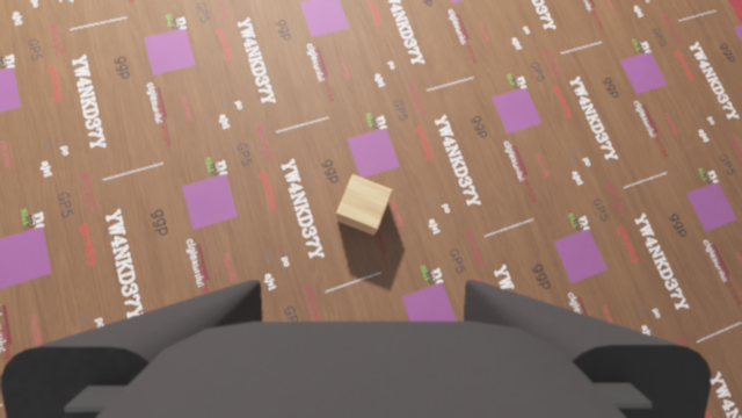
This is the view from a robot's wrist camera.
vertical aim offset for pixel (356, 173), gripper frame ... up: 2.2 centimeters
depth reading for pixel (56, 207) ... 38.9 centimeters
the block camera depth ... 37.1 centimeters
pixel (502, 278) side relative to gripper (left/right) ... right
